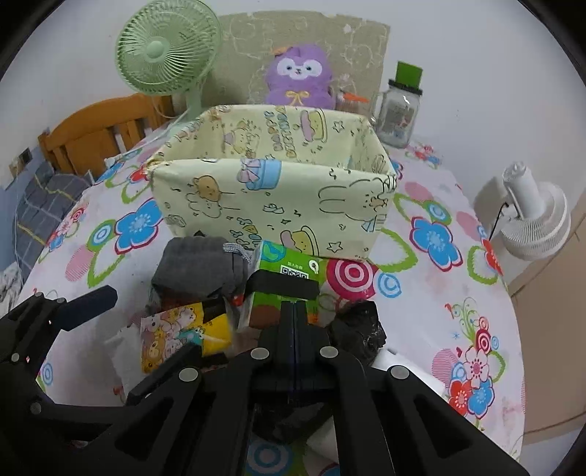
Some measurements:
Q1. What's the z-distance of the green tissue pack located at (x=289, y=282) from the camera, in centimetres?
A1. around 16.3 centimeters

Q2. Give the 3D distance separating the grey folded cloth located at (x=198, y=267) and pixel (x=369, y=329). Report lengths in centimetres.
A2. around 13.5 centimeters

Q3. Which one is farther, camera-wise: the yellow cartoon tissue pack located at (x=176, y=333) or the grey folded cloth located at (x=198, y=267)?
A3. the grey folded cloth

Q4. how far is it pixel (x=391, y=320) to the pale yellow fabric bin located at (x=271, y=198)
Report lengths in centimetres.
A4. around 14.3 centimeters

